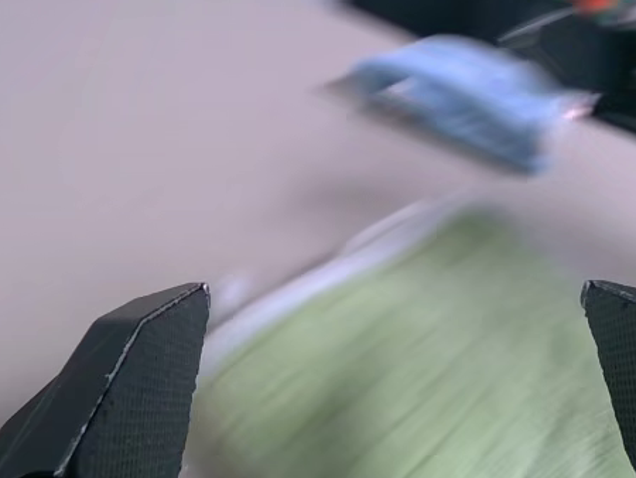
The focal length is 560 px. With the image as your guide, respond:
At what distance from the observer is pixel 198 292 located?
0.098 meters

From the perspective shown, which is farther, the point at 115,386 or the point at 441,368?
the point at 441,368

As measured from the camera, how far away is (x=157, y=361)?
0.079 metres

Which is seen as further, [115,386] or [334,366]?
[334,366]

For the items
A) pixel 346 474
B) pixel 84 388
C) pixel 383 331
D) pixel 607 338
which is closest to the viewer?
pixel 84 388

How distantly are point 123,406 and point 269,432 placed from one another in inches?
3.25

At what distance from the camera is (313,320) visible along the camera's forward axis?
18.4cm

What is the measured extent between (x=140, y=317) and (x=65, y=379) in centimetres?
1.3

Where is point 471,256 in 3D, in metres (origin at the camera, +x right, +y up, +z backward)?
(0.069, -0.008, -0.250)

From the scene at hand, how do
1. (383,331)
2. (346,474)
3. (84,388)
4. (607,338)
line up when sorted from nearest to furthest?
1. (84,388)
2. (607,338)
3. (346,474)
4. (383,331)

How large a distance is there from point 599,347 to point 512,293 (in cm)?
14.5

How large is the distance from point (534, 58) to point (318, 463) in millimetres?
138

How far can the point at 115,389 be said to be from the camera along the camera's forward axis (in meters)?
0.066

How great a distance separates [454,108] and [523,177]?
0.234 feet

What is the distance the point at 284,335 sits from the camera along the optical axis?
174mm

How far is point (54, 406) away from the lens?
63 mm

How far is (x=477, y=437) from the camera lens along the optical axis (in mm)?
161

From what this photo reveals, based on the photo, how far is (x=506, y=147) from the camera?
394 millimetres

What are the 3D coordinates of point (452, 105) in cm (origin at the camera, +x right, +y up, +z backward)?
(9.6, 9.5, -39.4)

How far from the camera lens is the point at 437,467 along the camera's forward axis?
0.148 meters

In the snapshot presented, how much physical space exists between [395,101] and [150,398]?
1.178ft

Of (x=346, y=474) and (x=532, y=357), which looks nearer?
(x=346, y=474)

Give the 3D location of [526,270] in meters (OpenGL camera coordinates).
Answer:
(0.097, -0.015, -0.255)
